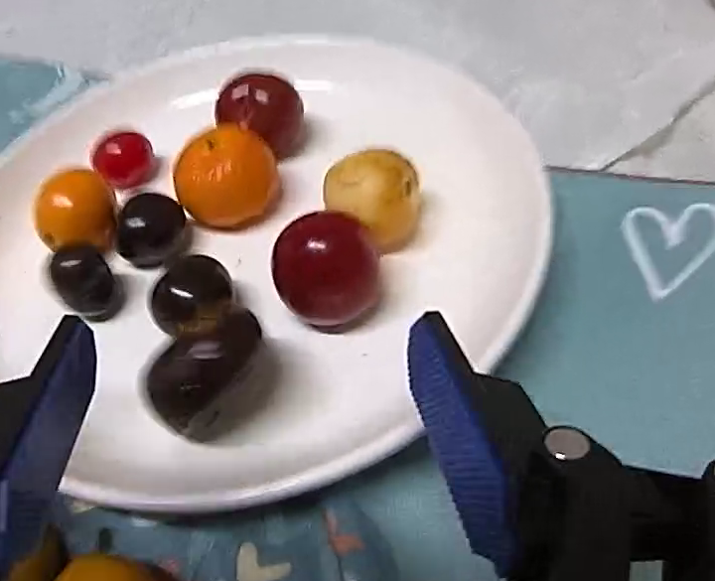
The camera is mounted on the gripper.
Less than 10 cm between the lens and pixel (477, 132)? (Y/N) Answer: N
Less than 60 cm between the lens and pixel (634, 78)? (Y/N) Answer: Y
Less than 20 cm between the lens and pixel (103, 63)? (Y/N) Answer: N
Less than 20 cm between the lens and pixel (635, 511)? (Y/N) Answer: Y
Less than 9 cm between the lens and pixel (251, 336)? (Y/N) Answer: N
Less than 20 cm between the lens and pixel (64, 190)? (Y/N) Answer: N
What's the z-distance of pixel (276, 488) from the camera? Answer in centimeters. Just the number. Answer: 15.2
